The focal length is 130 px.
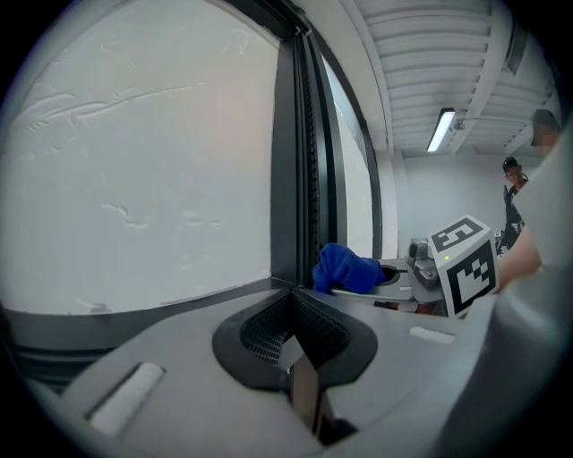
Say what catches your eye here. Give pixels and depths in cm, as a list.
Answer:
- cloth [345, 269]: 13.9 cm

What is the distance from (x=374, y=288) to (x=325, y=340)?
97 mm

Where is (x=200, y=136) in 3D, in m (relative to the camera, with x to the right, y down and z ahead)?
(-0.110, -0.112, 0.133)

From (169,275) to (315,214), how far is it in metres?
0.193

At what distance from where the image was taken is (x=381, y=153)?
7.382 ft

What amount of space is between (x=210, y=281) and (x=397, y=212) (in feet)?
10.295

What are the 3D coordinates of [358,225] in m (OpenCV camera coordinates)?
(0.477, -0.002, 0.872)

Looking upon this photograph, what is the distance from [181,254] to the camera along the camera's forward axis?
0.123m

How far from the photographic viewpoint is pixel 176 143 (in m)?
0.112

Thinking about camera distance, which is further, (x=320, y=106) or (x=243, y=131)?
(x=320, y=106)

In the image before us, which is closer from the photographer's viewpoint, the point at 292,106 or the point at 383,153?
the point at 292,106

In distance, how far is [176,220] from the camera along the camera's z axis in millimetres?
120

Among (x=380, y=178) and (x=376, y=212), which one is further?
(x=380, y=178)

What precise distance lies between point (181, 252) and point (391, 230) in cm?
286.8

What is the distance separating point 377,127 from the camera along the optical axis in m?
1.602

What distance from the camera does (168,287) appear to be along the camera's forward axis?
0.356ft

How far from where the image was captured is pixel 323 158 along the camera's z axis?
0.196 metres

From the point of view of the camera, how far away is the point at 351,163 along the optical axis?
30.70 inches
